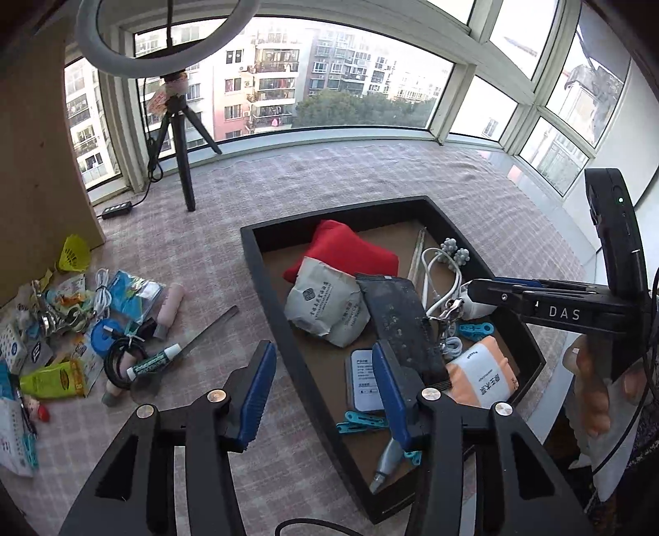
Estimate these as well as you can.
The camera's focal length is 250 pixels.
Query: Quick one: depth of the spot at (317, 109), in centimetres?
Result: About 50.0 centimetres from the camera.
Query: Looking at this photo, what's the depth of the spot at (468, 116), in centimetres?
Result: 73.6 centimetres from the camera.
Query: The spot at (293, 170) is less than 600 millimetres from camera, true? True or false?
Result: True.
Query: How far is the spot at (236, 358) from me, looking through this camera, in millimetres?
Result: Approximately 251 millimetres.
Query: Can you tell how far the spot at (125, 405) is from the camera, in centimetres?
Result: I'd say 18.8 centimetres.
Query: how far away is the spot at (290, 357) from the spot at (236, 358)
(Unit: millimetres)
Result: ~75 millimetres
